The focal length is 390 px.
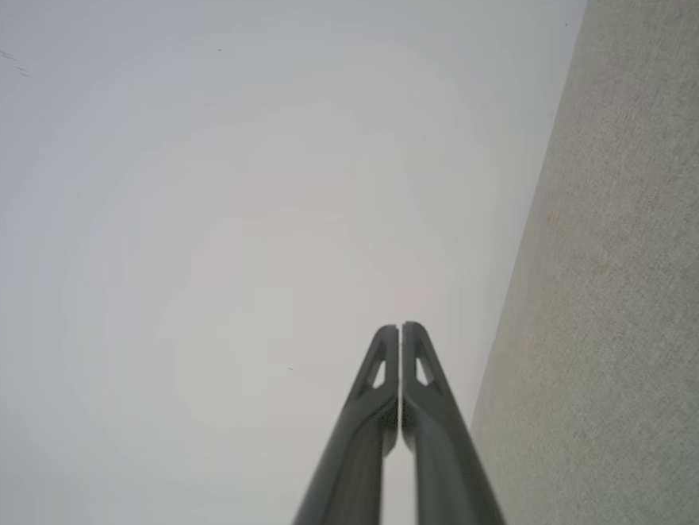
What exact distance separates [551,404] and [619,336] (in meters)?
0.101

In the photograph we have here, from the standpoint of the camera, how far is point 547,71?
458mm

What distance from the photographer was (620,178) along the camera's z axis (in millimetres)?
207

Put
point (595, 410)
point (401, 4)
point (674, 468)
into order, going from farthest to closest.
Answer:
point (401, 4)
point (595, 410)
point (674, 468)

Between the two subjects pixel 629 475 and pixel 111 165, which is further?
pixel 111 165

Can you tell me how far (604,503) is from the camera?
8.04 inches

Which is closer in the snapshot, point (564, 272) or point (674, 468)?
point (674, 468)

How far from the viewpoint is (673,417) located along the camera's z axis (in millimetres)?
156

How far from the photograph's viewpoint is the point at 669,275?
0.534 ft

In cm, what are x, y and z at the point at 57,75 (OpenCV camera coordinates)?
(-33.9, -21.7, 48.3)

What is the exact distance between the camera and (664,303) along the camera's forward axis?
0.165 meters

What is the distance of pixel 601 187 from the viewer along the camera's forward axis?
227mm

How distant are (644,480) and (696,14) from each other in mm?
221

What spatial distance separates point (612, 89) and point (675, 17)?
0.188ft

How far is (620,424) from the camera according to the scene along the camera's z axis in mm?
193

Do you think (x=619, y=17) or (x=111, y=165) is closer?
(x=619, y=17)

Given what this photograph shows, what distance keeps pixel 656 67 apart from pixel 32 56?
612 mm

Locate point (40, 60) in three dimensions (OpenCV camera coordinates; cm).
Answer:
(-35.5, -23.2, 47.7)

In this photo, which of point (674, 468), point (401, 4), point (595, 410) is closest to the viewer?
point (674, 468)

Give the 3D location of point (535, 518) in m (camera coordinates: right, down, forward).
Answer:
(0.151, 0.208, 0.296)

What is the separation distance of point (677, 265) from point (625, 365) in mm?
63

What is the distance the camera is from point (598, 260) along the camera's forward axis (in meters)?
0.224

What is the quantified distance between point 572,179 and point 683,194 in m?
0.118
